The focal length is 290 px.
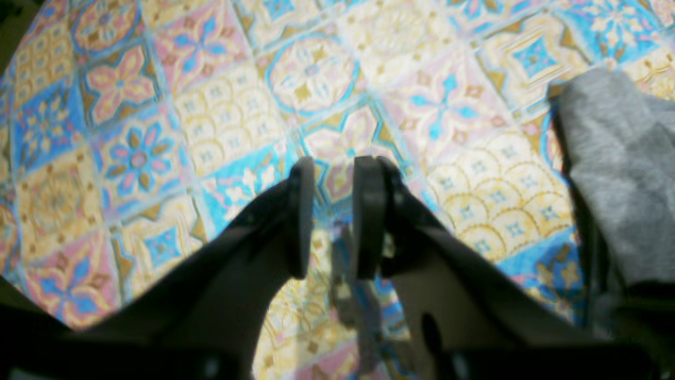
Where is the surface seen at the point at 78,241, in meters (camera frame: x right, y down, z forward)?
(-0.240, 0.044, 0.257)

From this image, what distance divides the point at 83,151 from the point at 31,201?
6.8 cm

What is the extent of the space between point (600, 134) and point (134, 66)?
0.427 metres

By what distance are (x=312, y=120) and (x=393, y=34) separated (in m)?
0.112

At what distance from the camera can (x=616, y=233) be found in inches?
7.69

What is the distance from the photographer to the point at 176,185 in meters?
0.257

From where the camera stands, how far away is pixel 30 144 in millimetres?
287

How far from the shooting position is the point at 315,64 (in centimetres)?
26.9

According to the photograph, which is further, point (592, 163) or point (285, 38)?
point (285, 38)

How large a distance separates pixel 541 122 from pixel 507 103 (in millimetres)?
30

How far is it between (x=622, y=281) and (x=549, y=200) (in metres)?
0.070

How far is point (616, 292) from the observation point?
0.197m

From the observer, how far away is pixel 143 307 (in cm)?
5.4

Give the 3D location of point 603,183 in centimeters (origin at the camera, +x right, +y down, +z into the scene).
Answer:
(18.9, -0.7, 20.6)

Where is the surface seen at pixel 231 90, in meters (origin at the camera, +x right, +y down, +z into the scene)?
(-0.106, -0.098, 0.273)

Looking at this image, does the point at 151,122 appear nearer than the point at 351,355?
No

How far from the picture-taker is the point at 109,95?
0.290 meters

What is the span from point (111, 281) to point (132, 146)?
12.4 cm

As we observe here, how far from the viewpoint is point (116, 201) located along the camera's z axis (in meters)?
0.261

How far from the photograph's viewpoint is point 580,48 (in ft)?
0.804
